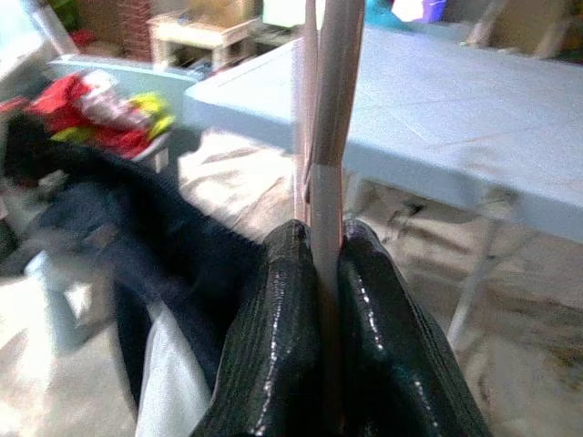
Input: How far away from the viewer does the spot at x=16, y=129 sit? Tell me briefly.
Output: I'd estimate 0.264m.
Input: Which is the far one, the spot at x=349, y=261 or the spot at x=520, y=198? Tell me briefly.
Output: The spot at x=520, y=198 is further.
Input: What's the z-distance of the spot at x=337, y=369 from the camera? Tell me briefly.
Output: About 0.067m.
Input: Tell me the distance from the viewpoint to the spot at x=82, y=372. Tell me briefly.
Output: The depth is 0.915m.
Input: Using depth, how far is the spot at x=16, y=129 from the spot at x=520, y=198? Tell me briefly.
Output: Around 0.441m, point to point.
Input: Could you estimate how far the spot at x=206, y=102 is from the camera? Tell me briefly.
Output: Around 0.451m.
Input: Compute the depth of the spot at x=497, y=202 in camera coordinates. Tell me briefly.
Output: Roughly 0.376m from the viewpoint.
